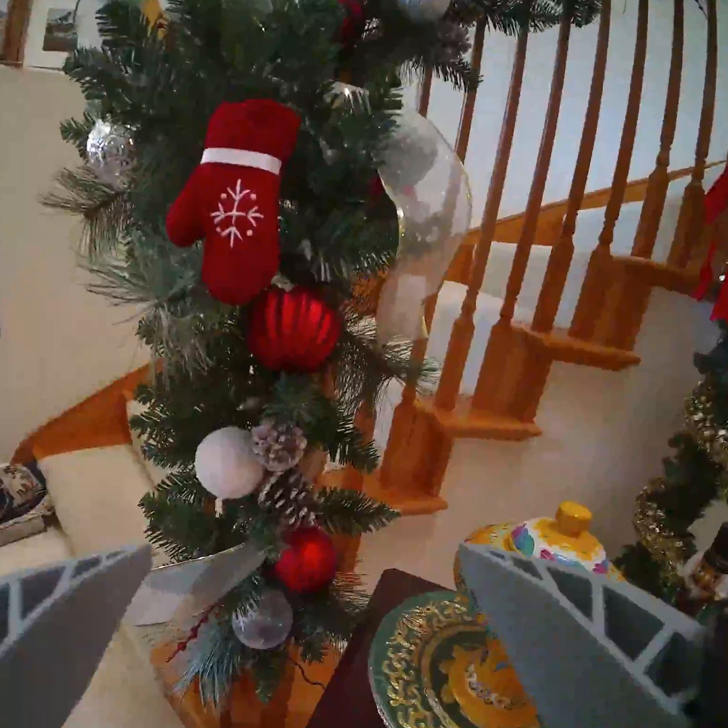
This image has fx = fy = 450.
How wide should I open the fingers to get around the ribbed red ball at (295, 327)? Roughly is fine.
That'd be about 7 centimetres.
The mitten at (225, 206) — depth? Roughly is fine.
The mitten at (225, 206) sits about 26 centimetres away.
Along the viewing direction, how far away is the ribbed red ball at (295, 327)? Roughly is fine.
Approximately 35 centimetres.
